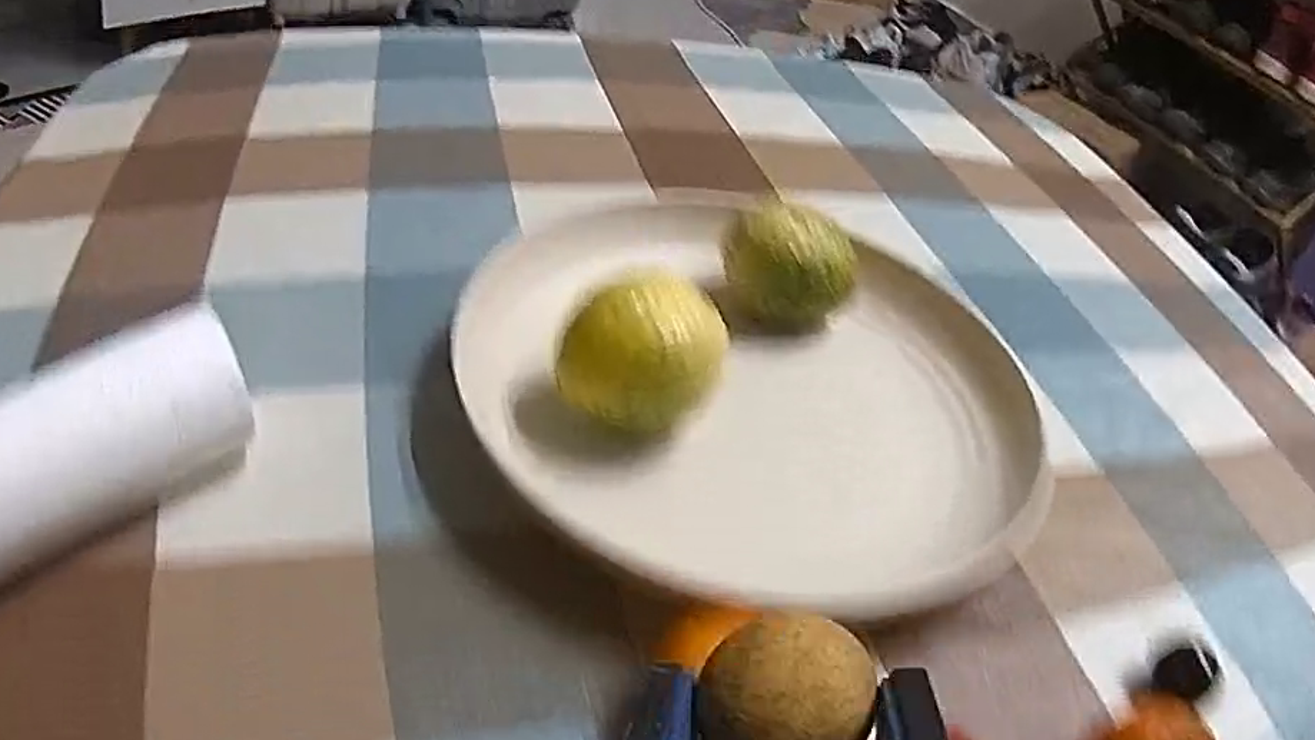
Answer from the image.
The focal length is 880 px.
Which is the wider of the two in real life, the green fruit at (646, 344) or the yellow fruit at (789, 687)?
green fruit
Pretend the robot grabs the plate at (860, 467) and brings it to the white paper roll at (65, 454). Does the gripper carry it left or right in the frame?
left
Looking at the picture, is the green fruit at (646, 344) down or up from the yellow fruit at (789, 687)? Just say which.
up
With respect to the image's vertical axis, is the yellow fruit at (789, 687) displaced down or up from the white paper roll at (65, 454)?
down
Considering the location of the yellow fruit at (789, 687), what displacement along the camera's left/right, up/down and forward/back would the plate at (860, 467) need to reach it? Answer in centimeters. Count right and down and forward as positive.
[-2, +3, -18]
I need the white paper roll at (65, 454) at the green fruit at (646, 344). Do I move it left or right in the picture?
right
With the camera as the reference point, is the plate at (860, 467) closer or farther than the white paper roll at (65, 454)?
farther
